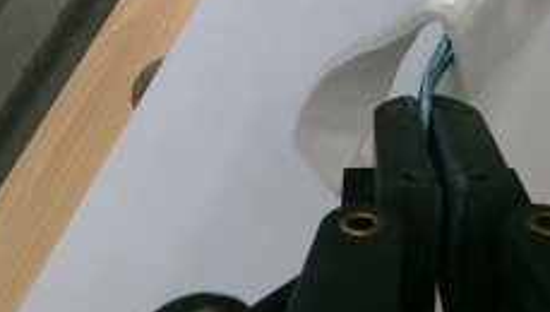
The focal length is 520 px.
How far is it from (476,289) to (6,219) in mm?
405

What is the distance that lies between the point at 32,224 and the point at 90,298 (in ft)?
0.310

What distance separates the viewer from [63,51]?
1.355 metres

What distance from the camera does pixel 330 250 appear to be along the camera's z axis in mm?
69

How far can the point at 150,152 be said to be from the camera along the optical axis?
36.1 centimetres

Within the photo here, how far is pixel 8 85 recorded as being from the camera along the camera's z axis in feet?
4.559

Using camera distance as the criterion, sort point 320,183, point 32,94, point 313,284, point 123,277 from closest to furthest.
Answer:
point 313,284, point 320,183, point 123,277, point 32,94

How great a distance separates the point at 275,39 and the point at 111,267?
0.174 m

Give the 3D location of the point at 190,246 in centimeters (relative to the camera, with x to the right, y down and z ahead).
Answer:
(-4.7, 5.2, 32.6)

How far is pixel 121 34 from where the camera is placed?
435 millimetres

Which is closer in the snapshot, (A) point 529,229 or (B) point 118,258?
(A) point 529,229

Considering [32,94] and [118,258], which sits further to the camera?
[32,94]

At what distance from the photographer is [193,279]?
0.319m

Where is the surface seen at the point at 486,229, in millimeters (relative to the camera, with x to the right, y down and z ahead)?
(32, 11, 76)

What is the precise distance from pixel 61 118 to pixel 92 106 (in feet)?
0.091

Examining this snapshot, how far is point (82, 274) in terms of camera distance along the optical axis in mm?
352

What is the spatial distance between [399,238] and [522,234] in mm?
16

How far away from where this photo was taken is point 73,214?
15.58 inches

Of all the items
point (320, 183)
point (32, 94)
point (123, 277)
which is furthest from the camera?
point (32, 94)

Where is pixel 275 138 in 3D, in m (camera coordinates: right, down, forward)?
(0.001, -0.011, 0.325)

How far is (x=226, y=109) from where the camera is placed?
346 mm

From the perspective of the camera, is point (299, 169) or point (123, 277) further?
point (123, 277)

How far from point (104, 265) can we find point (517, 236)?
317mm
